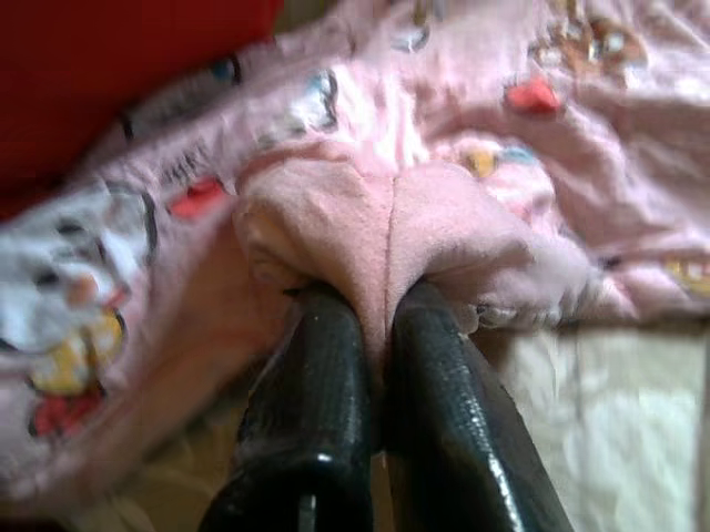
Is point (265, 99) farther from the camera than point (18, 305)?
yep
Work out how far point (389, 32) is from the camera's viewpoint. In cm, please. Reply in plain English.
The distance between the lens and point (389, 32) is 67.6 centimeters.
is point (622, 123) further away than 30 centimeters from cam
yep
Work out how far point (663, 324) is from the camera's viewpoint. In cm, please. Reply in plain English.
In this image, the depth of point (663, 324) is roughly 36.6 centimeters.
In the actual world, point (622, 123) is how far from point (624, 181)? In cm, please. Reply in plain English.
The Euclidean distance from point (622, 123) to point (624, 181) measures 8.0 centimeters.
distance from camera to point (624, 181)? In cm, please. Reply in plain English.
Point (624, 181) has a depth from the camera of 41.9 centimeters.
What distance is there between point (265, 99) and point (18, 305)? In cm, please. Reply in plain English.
The distance from point (265, 99) to point (18, 305) is 32.7 centimeters.
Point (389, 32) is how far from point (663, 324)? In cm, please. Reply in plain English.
Point (663, 324) and point (389, 32) sit about 54.8 centimeters from each other.
